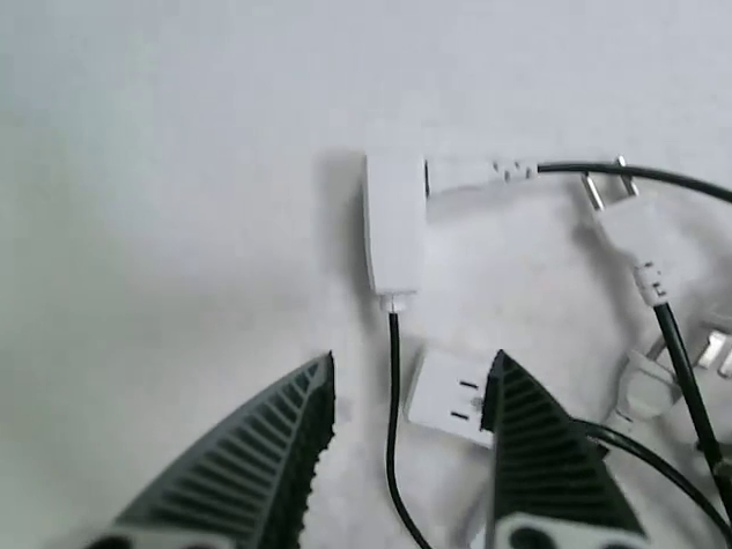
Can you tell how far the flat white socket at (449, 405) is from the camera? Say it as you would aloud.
Nineteen centimetres.
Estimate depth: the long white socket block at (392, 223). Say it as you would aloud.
Seventeen centimetres.
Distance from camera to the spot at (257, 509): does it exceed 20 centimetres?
No.
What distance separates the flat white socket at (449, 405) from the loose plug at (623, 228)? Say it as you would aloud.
Nine centimetres.
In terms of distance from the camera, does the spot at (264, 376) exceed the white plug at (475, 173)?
Yes.
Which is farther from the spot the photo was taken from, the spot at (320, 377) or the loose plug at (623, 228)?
The loose plug at (623, 228).
